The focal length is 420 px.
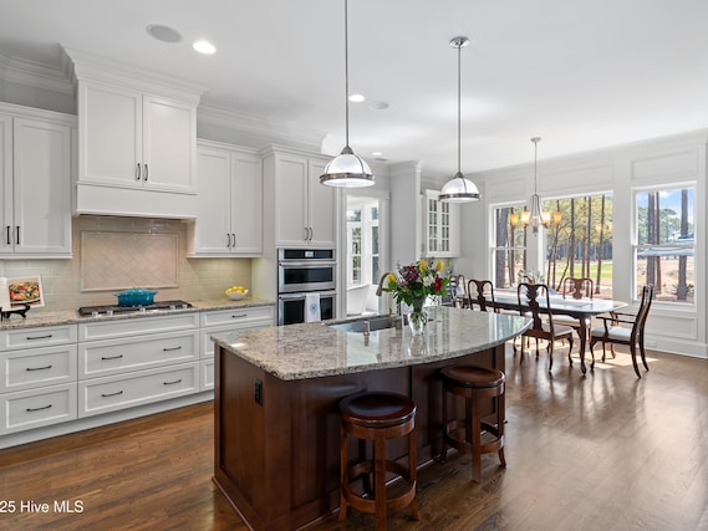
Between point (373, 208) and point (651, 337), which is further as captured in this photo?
point (373, 208)

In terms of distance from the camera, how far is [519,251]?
24.5 ft

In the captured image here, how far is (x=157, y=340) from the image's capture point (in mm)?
3721

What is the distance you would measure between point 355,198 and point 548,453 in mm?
5540

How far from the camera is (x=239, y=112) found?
4.62 metres

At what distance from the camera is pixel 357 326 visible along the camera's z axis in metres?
3.12

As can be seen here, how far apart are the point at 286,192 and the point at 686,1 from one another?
11.5 feet

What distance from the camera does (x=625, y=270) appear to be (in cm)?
598

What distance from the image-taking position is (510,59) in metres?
3.30

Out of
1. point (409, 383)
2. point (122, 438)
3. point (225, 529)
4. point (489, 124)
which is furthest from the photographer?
point (489, 124)

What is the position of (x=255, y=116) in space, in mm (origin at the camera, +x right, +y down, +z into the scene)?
(-1087, -1660, 4747)

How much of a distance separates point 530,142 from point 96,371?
5.59m

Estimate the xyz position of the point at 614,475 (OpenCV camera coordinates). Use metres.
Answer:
(1.61, 1.30, 2.57)

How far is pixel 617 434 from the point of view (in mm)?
3153

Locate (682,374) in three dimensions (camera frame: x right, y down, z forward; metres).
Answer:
(3.67, 1.22, 4.61)

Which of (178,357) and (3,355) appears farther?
(178,357)

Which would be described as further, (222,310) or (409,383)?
(222,310)

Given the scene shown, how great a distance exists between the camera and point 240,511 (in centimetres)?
228

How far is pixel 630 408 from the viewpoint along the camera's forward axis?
367 centimetres

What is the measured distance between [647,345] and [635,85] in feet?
12.5

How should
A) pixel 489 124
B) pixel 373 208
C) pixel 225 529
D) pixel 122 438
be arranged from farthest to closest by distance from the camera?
1. pixel 373 208
2. pixel 489 124
3. pixel 122 438
4. pixel 225 529

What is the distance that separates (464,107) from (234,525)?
4113 mm

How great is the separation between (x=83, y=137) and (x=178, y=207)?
0.87 m
